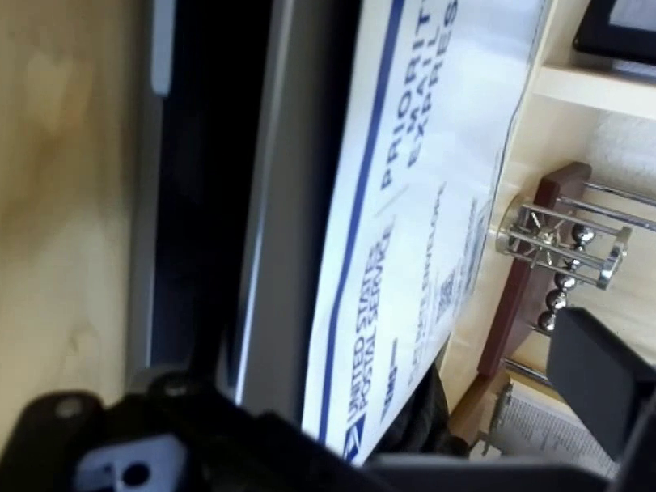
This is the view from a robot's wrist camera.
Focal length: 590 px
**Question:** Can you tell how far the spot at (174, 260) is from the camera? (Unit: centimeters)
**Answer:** 15.0 centimeters.

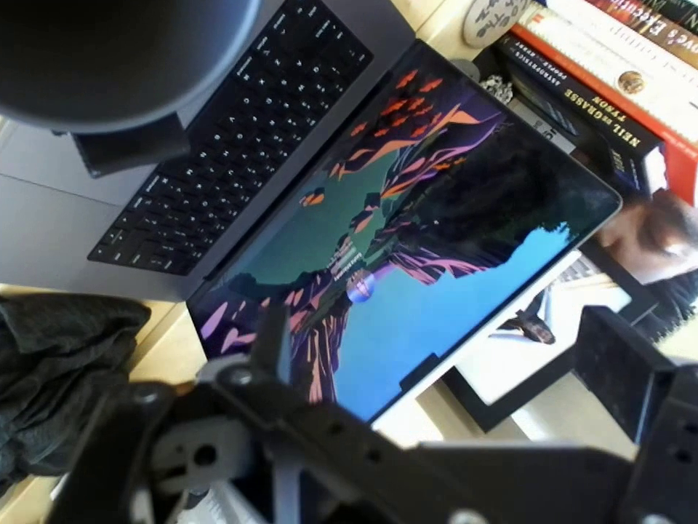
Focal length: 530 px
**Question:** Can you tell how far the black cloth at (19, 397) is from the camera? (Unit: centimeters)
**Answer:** 43.5 centimeters.

